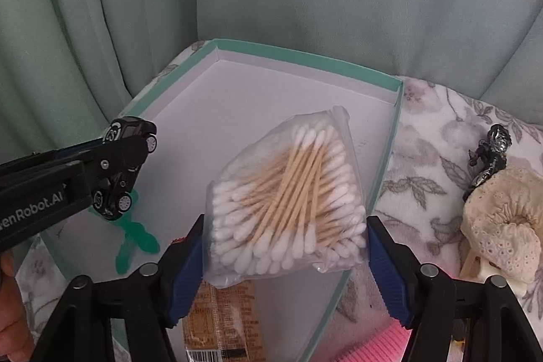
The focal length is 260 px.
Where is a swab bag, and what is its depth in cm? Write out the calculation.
Pixel: (288, 200)
Edges: (205, 208), (360, 185)
Apparent size = √((360 - 205)² + (208 - 185)²) = 157 px
Actual size ≈ 6.7 cm
Depth = focal length · actual size / apparent size = 260 · 6.7 / 157 = 11.1 cm
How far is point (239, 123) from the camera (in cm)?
23.5
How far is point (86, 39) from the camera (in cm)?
18.3
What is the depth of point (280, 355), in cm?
11.6
